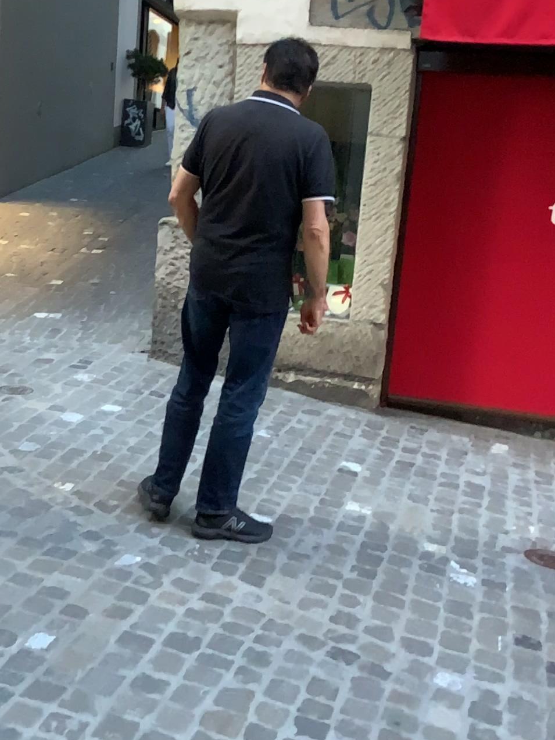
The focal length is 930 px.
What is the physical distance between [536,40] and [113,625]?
2891mm

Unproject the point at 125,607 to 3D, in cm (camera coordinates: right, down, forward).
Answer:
(-43, 68, 267)

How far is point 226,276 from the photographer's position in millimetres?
3053

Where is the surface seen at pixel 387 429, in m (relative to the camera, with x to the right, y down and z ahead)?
(0.57, 0.30, 4.82)

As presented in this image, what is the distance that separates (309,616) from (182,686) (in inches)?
22.9

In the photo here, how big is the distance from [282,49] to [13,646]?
1941 millimetres

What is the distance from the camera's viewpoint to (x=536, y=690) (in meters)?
2.59

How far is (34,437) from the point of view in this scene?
3.94 metres

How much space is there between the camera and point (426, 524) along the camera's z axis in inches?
144

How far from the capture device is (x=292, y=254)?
9.88 ft

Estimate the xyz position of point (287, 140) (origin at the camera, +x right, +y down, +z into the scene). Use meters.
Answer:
(0.03, -0.72, 2.88)

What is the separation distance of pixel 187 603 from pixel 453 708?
2.66ft

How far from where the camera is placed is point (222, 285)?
10.1 feet

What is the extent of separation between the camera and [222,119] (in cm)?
294

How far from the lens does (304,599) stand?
2916 millimetres

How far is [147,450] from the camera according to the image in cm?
401
